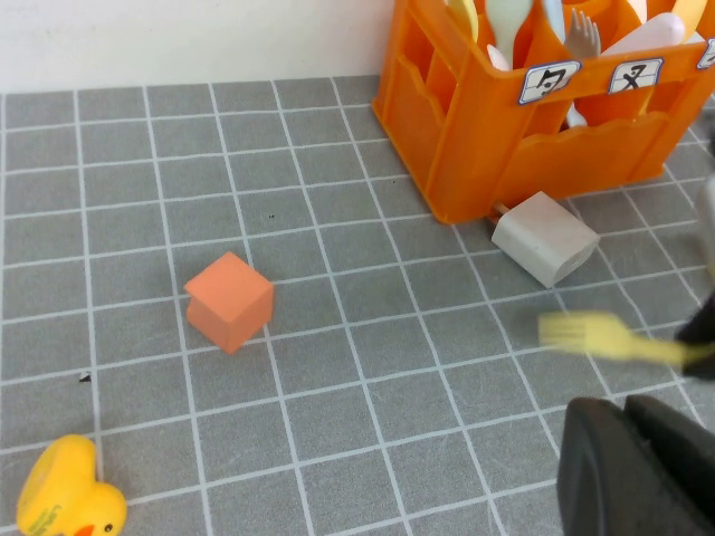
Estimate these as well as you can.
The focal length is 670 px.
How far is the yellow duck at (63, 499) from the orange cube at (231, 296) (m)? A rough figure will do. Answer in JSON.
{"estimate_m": 0.13}
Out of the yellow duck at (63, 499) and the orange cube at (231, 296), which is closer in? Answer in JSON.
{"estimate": "yellow duck"}
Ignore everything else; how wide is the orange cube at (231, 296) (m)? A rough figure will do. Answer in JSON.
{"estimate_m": 0.05}
